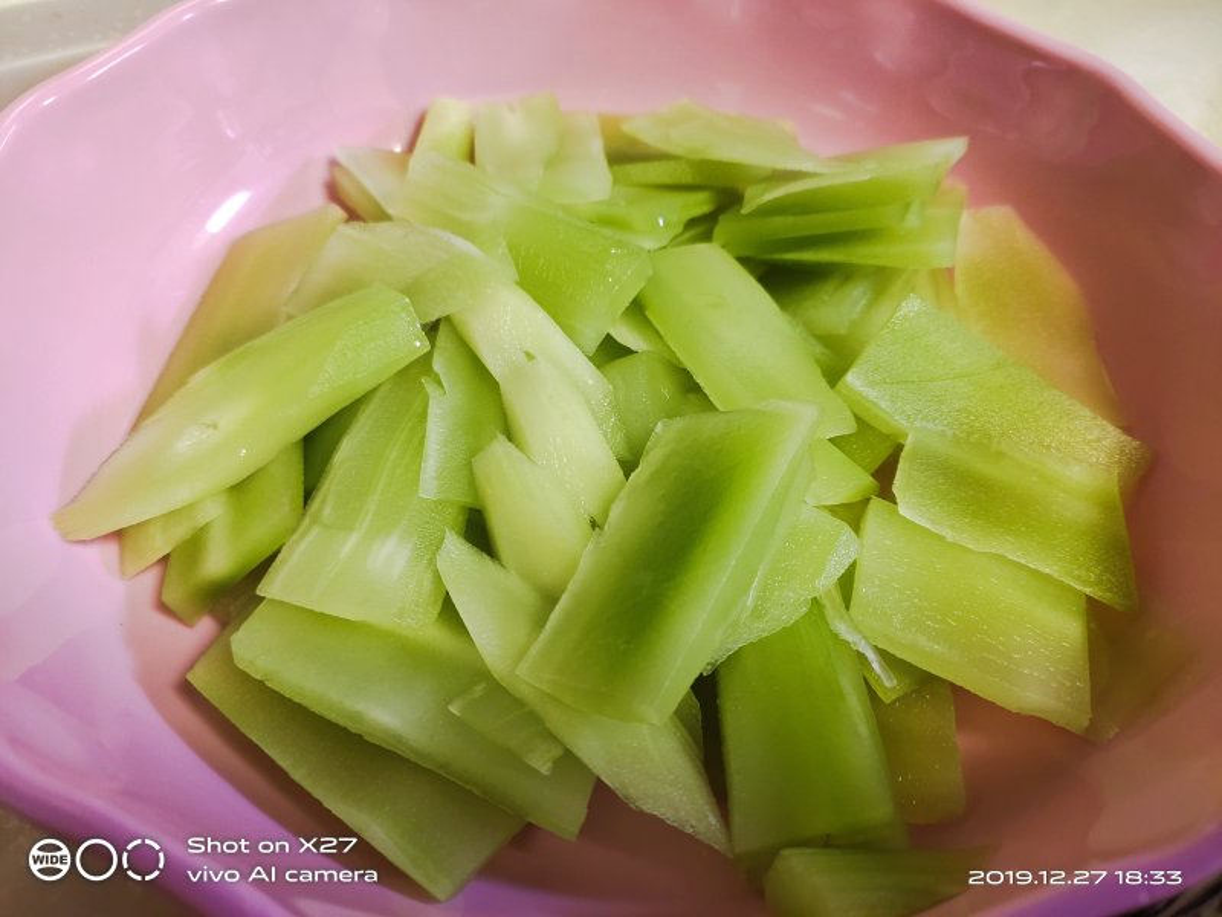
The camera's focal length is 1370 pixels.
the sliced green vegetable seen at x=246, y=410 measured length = 62 mm
